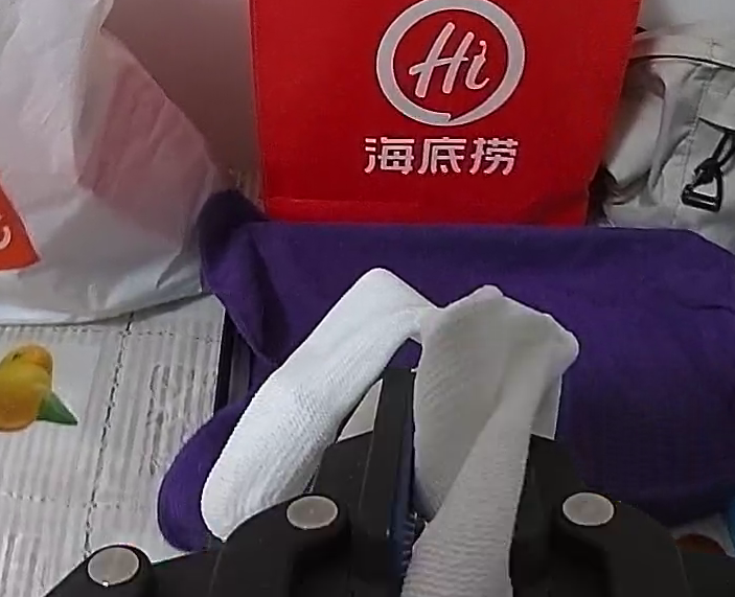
If I drew a straight line from the bed located at x=37, y=491 to the white glove located at x=465, y=471, how long would it be?
A. 31.6 cm
B. 15.4 cm
A

At what distance from the camera does the surface at x=212, y=162 appear?
A. 72.3 cm
B. 41.0 cm
B

Determine whether the bed located at x=37, y=491 is positioned at a distance of less than 67 cm from the camera.
A. No
B. Yes
B

Depth difference? the surface at x=728, y=500 vs. the surface at x=494, y=377.
A. 20.2 cm
B. 9.8 cm
A

